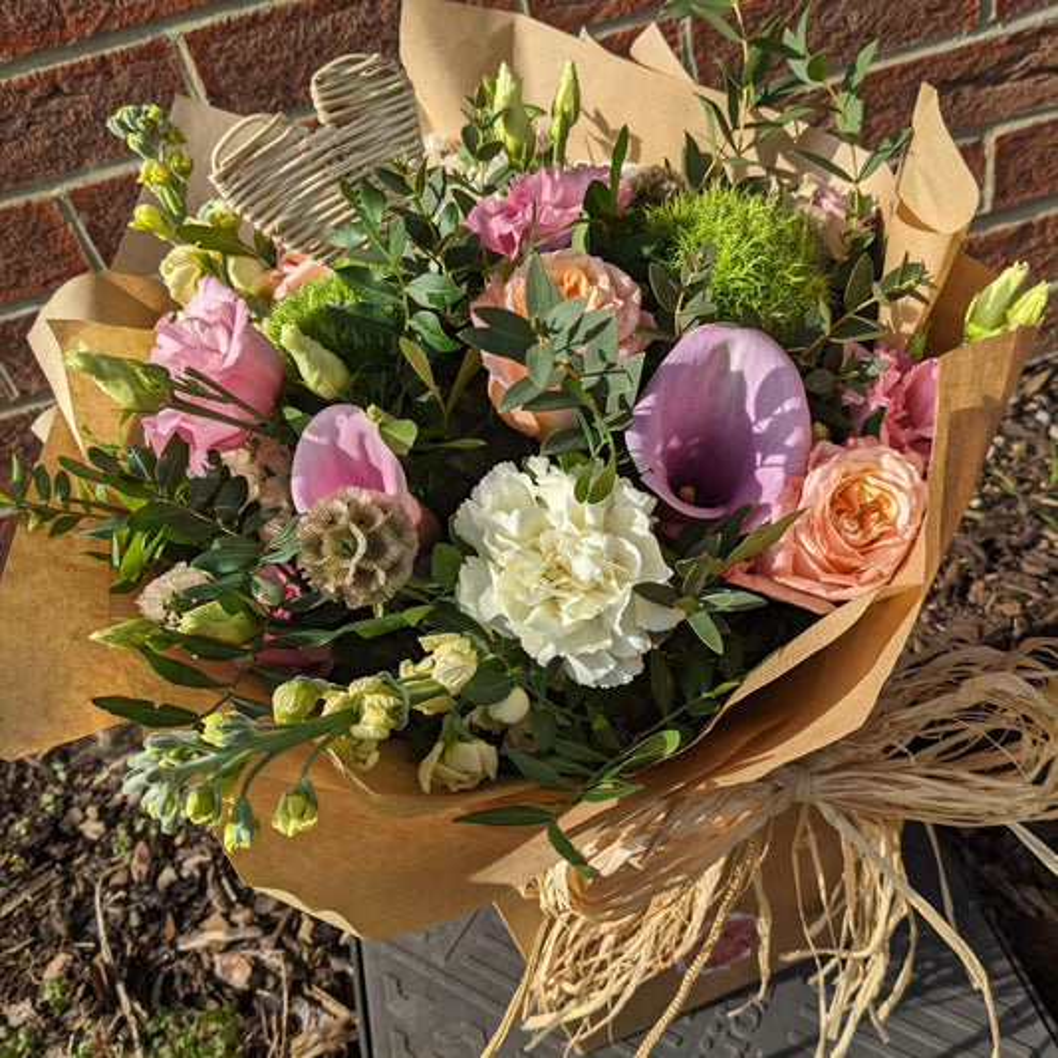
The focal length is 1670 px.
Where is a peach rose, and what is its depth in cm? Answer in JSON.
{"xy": [842, 527], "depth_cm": 51.2}
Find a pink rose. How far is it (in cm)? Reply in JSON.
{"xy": [217, 360], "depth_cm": 53.6}
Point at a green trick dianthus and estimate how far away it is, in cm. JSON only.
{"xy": [747, 253], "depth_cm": 54.5}
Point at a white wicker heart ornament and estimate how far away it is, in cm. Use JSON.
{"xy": [320, 155], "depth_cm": 59.9}
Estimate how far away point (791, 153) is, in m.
0.629
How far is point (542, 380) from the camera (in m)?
0.499
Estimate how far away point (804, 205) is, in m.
0.587
